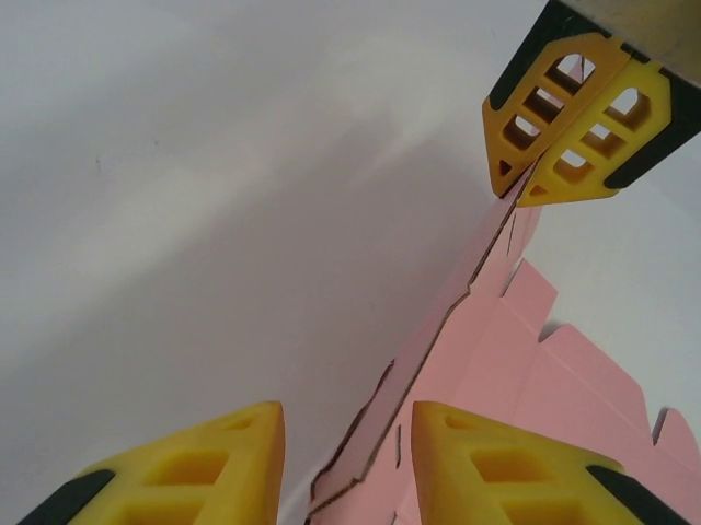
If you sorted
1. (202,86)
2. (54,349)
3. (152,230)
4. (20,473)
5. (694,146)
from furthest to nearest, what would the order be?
(694,146)
(202,86)
(152,230)
(54,349)
(20,473)

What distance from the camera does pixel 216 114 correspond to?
326 mm

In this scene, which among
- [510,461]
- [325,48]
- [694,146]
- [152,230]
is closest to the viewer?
[510,461]

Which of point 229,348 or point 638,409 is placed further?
point 638,409

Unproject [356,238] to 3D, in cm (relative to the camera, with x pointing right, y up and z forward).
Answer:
(0.7, 1.7, 30.3)

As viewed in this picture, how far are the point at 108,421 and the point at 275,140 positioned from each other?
0.711 ft

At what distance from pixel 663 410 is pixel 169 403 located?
1.055ft

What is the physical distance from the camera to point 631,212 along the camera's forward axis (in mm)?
377

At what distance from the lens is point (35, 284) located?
24.1cm

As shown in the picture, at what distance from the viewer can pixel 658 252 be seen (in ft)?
1.188

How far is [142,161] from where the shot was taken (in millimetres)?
293

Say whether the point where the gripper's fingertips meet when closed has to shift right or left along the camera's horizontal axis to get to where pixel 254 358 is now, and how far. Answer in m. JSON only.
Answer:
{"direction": "left", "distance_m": 0.055}

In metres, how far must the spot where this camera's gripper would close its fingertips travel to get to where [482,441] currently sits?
0.030

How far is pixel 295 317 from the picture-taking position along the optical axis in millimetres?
266

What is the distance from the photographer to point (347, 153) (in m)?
0.337

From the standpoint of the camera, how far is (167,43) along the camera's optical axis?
1.147 ft

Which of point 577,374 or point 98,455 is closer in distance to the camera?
point 98,455

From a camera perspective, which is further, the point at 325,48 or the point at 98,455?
the point at 325,48

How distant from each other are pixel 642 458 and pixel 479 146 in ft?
0.853

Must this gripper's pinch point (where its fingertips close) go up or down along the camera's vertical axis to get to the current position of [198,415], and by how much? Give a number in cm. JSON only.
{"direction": "down", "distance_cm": 4.7}

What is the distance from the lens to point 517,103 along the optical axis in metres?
0.133

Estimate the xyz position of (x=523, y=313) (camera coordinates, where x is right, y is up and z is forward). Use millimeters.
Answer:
(125, -36, 304)

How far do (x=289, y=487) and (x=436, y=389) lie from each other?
9.7 cm

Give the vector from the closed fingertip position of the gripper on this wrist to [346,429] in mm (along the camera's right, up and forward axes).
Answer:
(-2, -60, 150)

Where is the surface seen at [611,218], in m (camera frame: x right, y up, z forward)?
(0.230, 0.038, 0.369)

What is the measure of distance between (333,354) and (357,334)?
0.068 ft

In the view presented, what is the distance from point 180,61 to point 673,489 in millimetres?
461
